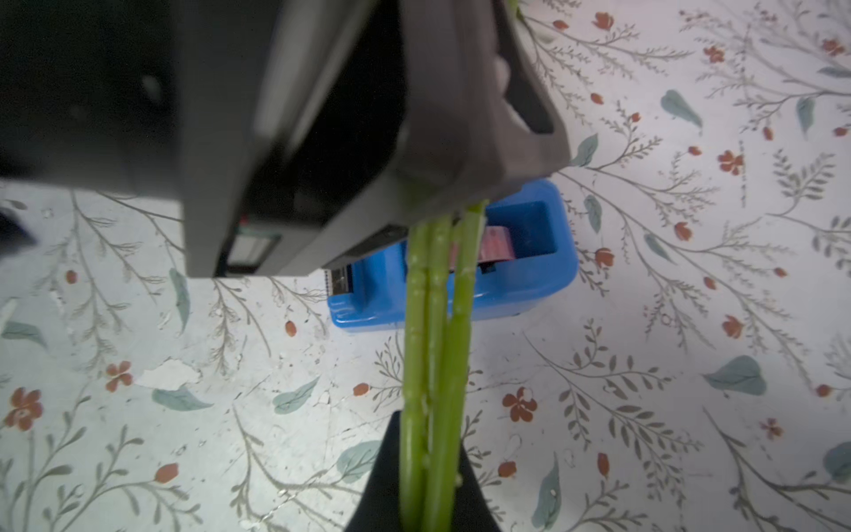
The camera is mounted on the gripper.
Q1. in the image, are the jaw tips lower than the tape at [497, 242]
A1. yes

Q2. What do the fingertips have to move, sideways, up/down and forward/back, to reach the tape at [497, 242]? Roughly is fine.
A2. right: 3 cm, then up: 4 cm, then forward: 6 cm

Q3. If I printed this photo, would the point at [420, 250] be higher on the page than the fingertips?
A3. yes

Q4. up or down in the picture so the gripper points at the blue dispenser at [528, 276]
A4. up

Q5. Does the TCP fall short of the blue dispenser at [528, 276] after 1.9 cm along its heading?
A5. yes

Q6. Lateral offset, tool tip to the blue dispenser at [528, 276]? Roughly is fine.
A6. right: 4 cm

